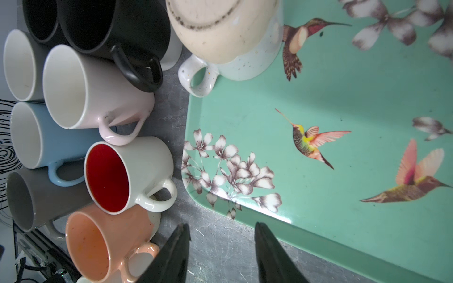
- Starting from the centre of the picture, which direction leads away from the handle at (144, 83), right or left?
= right
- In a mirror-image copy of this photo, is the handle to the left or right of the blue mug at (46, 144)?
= left
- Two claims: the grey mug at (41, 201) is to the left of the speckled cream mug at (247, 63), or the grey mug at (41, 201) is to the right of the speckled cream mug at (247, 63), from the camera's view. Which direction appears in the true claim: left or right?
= left
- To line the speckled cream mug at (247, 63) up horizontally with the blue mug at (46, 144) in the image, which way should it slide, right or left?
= left
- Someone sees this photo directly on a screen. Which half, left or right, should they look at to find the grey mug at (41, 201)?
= left
